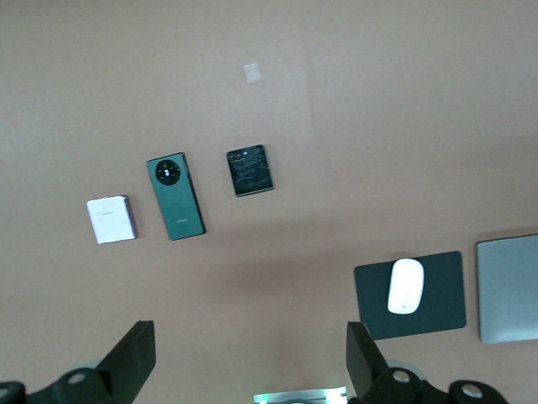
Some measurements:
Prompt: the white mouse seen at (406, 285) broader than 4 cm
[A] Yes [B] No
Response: [A] Yes

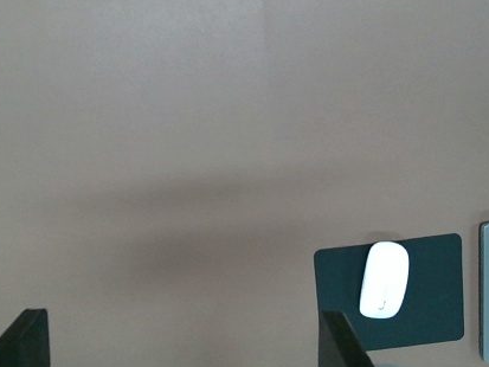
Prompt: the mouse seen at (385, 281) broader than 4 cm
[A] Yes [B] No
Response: [A] Yes

